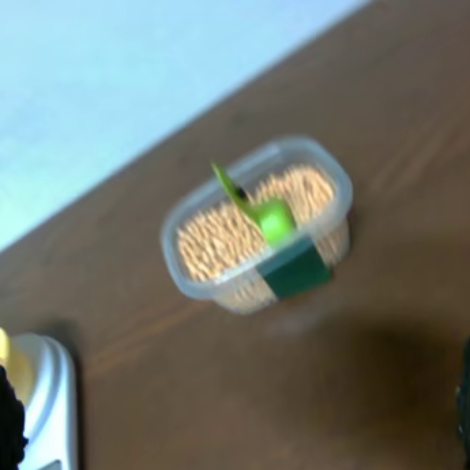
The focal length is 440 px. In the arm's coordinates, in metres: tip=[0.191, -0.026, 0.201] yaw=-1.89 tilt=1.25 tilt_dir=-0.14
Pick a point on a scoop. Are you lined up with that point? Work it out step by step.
Scoop: pixel (270, 213)
Going straight down, the gripper lands: below the picture
Error right in the picture ~ -0.036 m
Error up in the picture ~ 0.231 m
Picture right, in the arm's axes = (cos(yaw), sin(yaw)) = (cos(-1.89), sin(-1.89)) = (-0.314, -0.949)
Picture up, in the arm's axes = (-sin(yaw), cos(yaw)) = (0.949, -0.314)
Move = error right * picture right + error up * picture up = -0.036 * (-0.314, -0.949) + 0.231 * (0.949, -0.314) = (0.231, -0.038) m
Goal = tip + move = (0.191, -0.026) + (0.231, -0.038) = (0.422, -0.064) m
Length of the move = sqrt(0.231**2 + (-0.038)**2) = 0.234 m
Lined up (within 0.02 m)? 0.234 >= 0.02, so no
